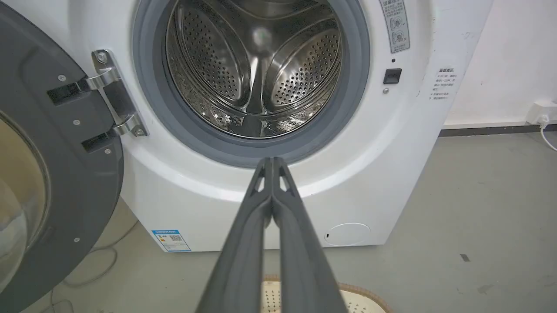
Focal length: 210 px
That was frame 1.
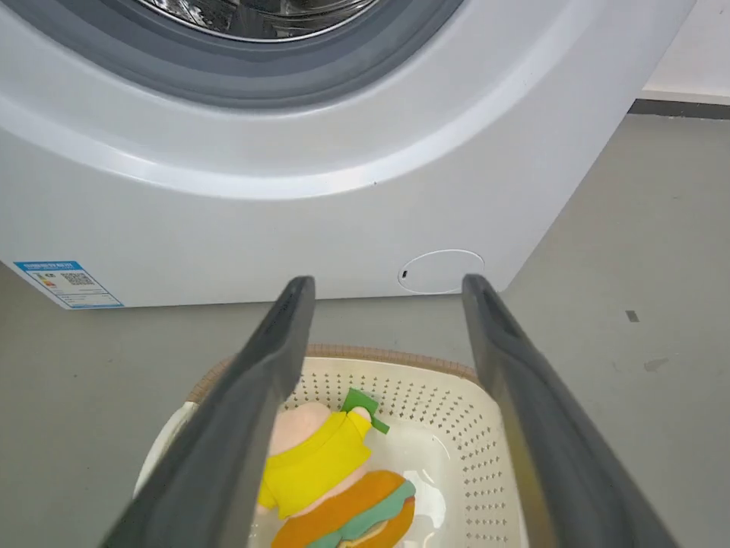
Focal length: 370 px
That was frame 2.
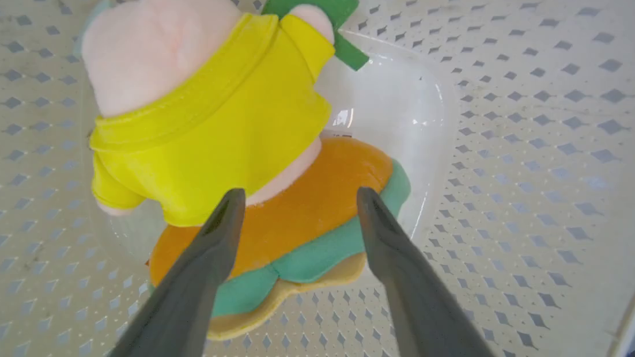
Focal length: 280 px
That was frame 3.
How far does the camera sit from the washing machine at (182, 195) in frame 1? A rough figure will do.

about 44cm

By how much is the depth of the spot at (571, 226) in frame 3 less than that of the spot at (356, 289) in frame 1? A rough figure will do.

24cm

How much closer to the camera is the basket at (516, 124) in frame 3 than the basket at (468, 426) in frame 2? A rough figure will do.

23cm

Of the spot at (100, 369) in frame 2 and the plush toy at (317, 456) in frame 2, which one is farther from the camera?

the spot at (100, 369) in frame 2

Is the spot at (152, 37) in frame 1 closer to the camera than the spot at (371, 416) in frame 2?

yes

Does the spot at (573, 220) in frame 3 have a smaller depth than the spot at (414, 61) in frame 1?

yes

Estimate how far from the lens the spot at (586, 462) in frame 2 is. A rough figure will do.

about 5cm

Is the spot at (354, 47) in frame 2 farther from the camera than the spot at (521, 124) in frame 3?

yes

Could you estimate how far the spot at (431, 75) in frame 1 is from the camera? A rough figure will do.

about 29cm

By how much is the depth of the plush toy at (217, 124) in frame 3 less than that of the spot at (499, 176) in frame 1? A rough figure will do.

64cm

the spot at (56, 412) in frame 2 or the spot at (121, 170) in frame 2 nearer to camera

the spot at (121, 170) in frame 2

